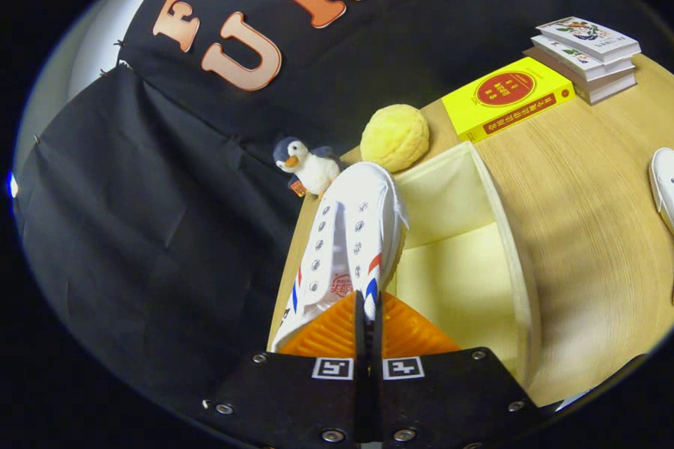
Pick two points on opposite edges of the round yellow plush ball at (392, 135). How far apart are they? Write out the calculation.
Actual size ≈ 13.6 cm
Opposite edges: (366, 124), (426, 149)
Size in pixels = sqrt((426 - 366)^2 + (149 - 124)^2) = 65 px
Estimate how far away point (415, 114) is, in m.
0.478
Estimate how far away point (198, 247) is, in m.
0.765
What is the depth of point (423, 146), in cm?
48.2
